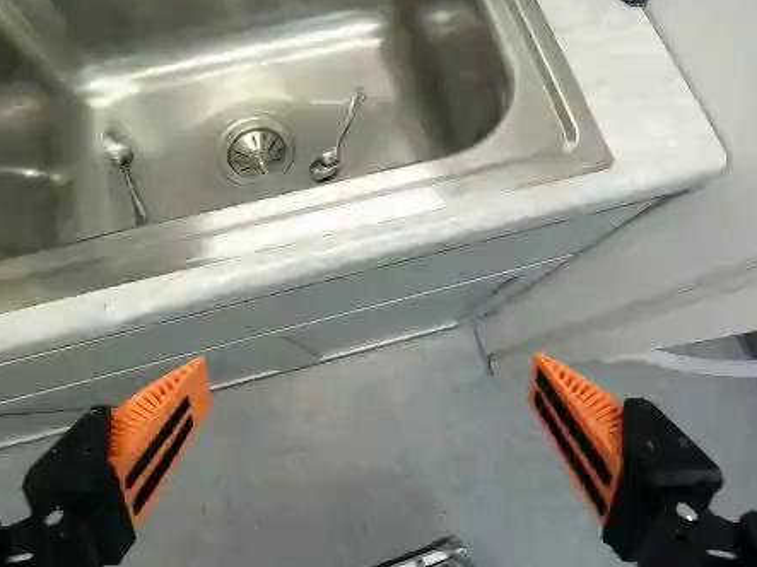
Operator: If an object sitting exactly at the photo's centre swapped places with the drain, which way would that object move, right or left?
Robot: Left
Operator: Would the drain appear on the left or right if this photo were shown unmirrored?
Robot: Left
